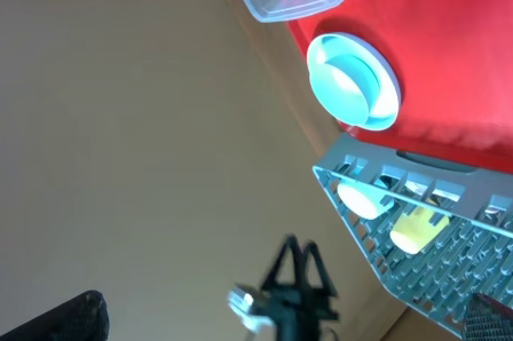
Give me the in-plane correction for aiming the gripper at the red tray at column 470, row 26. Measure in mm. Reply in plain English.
Move 198 millimetres to the right and 49 millimetres up to align with the red tray.
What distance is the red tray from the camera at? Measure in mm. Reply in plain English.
About 400 millimetres from the camera.
